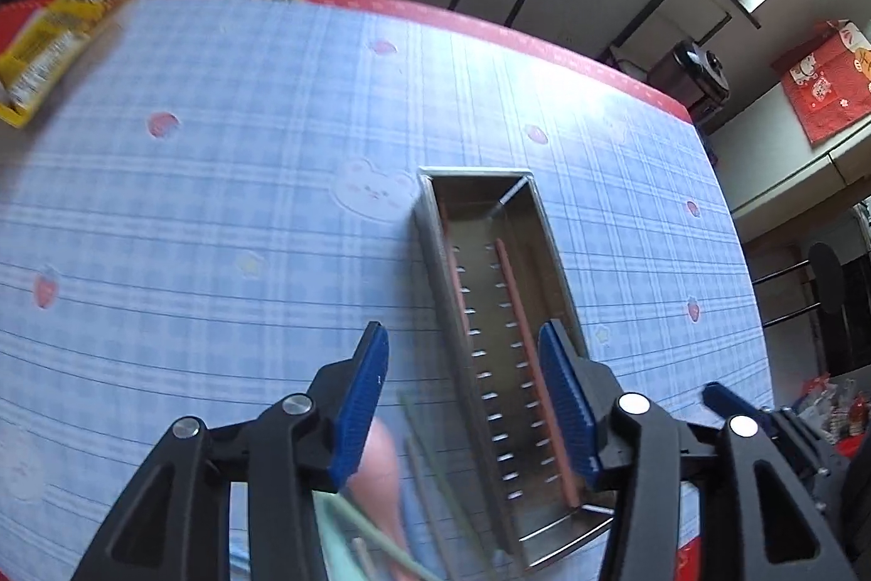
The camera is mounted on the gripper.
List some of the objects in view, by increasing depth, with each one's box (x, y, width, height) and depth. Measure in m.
chopstick: [494, 238, 87, 271], 0.243 m
metal cutlery tray: [415, 168, 198, 402], 0.307 m

